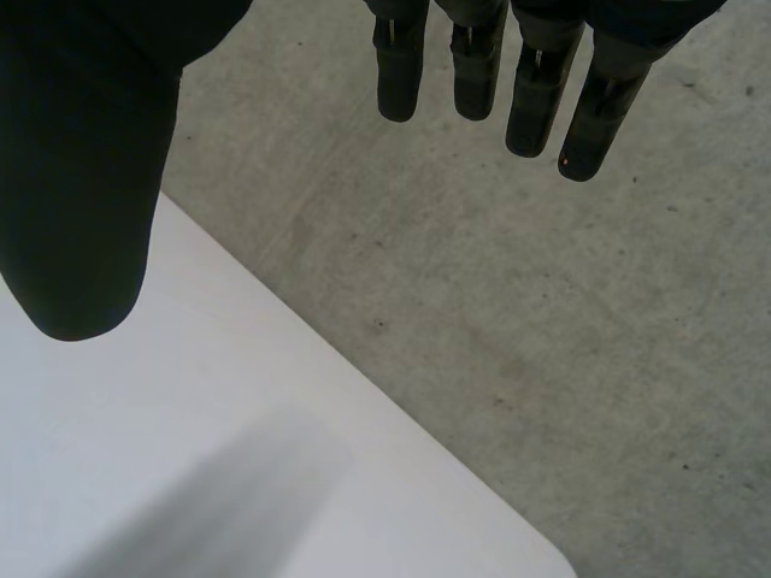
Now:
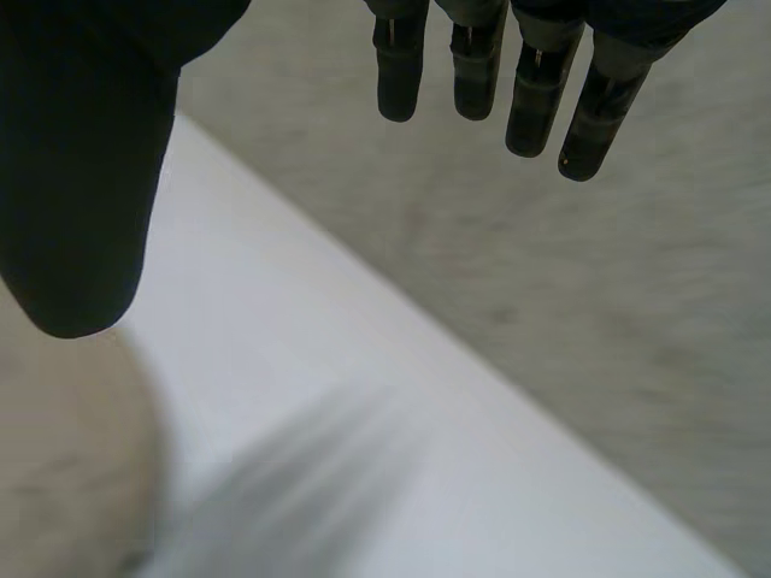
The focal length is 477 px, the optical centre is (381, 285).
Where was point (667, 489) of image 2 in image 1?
[509, 483]
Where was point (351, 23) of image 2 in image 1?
[248, 37]
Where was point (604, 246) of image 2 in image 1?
[466, 270]
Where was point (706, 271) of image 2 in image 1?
[546, 297]
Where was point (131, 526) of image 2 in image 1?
out of view
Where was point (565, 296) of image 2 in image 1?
[432, 313]
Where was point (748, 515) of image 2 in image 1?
[568, 502]
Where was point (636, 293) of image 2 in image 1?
[491, 313]
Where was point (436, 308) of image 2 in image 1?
[317, 318]
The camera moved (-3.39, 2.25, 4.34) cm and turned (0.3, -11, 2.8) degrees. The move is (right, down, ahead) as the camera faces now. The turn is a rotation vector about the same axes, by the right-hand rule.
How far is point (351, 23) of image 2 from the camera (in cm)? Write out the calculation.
Same point in image 1: (248, 37)
Lens distortion: small
Without the rotation = (248, 37) rotated by (-0.3, 11, -2.8) degrees = (332, 53)
Parallax in y = 53 - 23 = 30 px
Pixels from centre = 53 - 285 = -232 px
Depth = (focal length * move down - pixels from centre * move ahead) / parallax = (477 * 2.25 - (-232) * 4.34) / 30 = (1073.25 - (-1006.88)) / 30 = 2080.13 / 30 = 69.3 cm
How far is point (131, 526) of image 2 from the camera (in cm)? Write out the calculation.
Same point in image 1: out of view, so can't triangulate
Depth: about 34.4 cm
